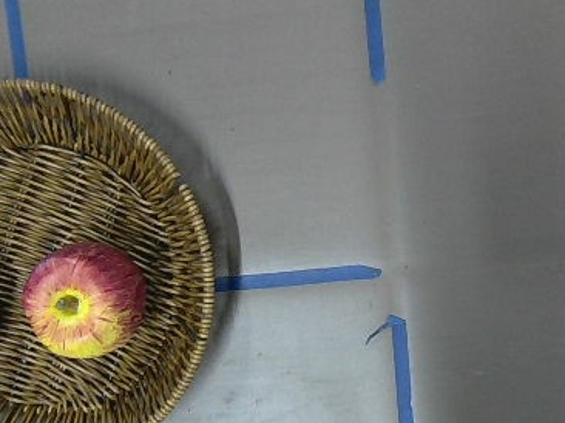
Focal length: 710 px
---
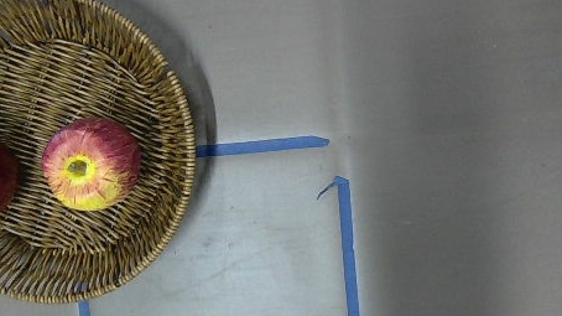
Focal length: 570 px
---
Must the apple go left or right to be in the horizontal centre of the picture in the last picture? Right
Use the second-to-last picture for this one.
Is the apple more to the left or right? Left
